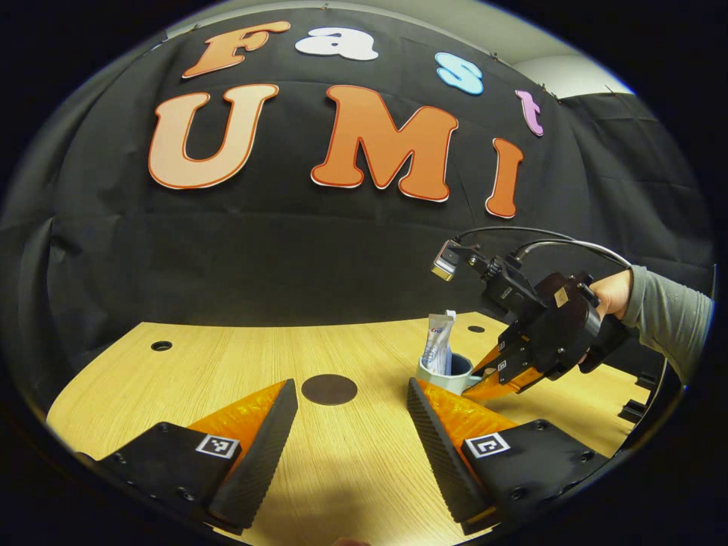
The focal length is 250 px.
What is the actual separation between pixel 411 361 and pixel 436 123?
0.708 metres

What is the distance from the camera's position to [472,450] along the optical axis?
0.198 ft

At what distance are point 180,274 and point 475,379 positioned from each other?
65.6 centimetres

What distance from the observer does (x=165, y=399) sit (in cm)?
24.4

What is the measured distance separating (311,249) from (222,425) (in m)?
0.501

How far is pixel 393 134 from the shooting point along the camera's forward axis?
0.515 meters

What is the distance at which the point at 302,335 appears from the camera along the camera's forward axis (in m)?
0.573

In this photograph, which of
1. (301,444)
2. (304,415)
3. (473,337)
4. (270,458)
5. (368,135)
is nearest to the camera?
(270,458)

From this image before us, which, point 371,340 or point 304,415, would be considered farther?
point 371,340

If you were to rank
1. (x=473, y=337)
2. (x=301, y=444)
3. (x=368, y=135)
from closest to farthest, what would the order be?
(x=301, y=444)
(x=368, y=135)
(x=473, y=337)

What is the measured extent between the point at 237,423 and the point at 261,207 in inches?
19.44

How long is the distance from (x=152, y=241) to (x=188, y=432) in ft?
1.855

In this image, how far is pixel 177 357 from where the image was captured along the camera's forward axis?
1.206ft

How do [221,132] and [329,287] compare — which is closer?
[221,132]

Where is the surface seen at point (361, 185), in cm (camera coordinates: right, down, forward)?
(-0.4, -23.5, 54.0)

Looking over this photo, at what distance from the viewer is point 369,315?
26.64 inches

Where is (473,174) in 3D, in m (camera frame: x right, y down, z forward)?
(0.337, -0.341, 0.633)

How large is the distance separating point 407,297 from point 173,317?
66.2 cm

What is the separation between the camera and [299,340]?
0.548 meters

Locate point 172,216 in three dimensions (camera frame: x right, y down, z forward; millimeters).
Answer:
(-424, -149, 405)

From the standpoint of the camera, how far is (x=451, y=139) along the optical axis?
0.570m

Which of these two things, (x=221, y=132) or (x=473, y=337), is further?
(x=473, y=337)

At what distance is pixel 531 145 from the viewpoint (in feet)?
2.237
